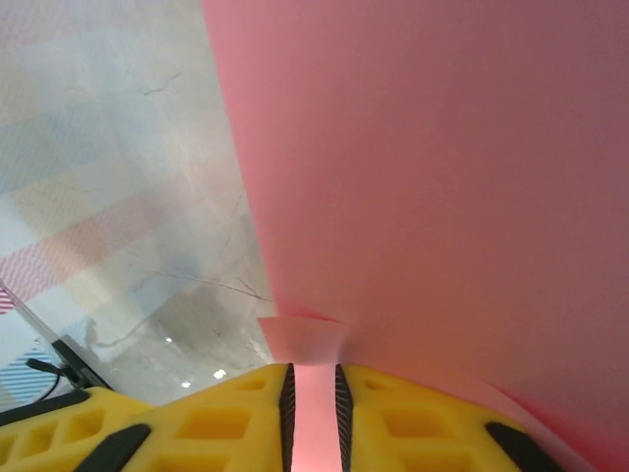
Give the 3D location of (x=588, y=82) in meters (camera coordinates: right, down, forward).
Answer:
(0.027, -0.015, 0.037)

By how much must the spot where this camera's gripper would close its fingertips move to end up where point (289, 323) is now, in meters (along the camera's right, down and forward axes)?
(-0.006, -0.014, 0.000)

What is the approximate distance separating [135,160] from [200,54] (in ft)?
0.15

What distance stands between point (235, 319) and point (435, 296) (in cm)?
7.0

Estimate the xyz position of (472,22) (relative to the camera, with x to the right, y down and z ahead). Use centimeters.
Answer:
(1.7, -2.3, 4.1)

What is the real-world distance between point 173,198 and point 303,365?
55mm

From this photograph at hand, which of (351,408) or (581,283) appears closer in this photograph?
(581,283)

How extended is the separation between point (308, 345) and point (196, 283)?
4.7 centimetres

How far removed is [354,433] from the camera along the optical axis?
62 millimetres

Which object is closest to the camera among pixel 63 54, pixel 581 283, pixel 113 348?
pixel 581 283

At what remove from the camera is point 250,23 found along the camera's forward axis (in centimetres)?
5.8

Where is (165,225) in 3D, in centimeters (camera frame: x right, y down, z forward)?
(-4.2, -0.3, 11.3)

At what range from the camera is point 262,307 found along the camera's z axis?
102 millimetres

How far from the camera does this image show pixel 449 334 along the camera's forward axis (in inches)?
2.58

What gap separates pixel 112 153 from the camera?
11.1cm

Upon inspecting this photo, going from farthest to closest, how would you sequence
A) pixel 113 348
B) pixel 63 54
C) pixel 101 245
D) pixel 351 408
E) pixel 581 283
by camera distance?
pixel 113 348 > pixel 101 245 > pixel 63 54 > pixel 351 408 > pixel 581 283

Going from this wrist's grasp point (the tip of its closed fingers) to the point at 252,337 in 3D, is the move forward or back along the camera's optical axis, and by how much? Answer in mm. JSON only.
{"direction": "forward", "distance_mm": 23}

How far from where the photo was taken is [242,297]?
0.11 m

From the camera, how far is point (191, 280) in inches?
4.82

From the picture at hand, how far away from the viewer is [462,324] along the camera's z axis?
0.06 metres

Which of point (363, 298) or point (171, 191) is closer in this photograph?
point (363, 298)

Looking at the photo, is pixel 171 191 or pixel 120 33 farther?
pixel 171 191

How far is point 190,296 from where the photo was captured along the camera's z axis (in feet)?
0.43

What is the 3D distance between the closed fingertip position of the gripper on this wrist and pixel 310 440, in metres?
0.04

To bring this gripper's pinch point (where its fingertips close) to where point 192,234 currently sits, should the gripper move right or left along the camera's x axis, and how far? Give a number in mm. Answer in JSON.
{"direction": "left", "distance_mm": 34}

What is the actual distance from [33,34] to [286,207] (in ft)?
0.30

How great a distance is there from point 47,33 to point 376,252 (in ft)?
0.34
